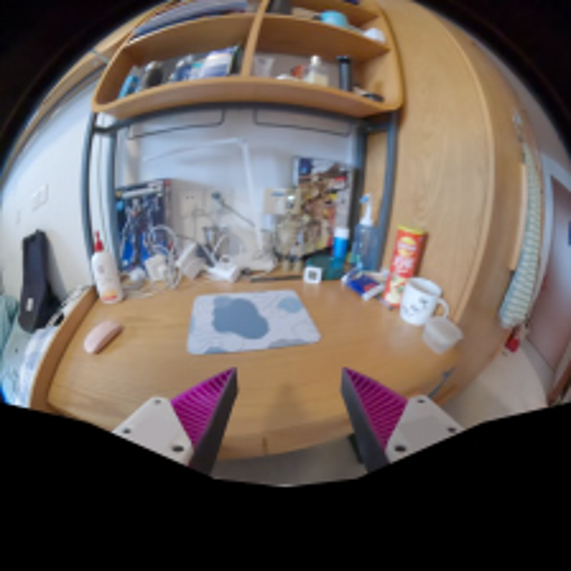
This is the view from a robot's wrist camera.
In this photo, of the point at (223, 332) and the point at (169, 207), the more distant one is the point at (169, 207).
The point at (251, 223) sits 760 millimetres from the camera.
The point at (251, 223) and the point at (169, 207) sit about 296 millimetres from each other.
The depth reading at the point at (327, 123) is 643 millimetres.
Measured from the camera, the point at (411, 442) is 61 millimetres away.
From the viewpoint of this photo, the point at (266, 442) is 292 millimetres away.
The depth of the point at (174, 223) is 683 millimetres.
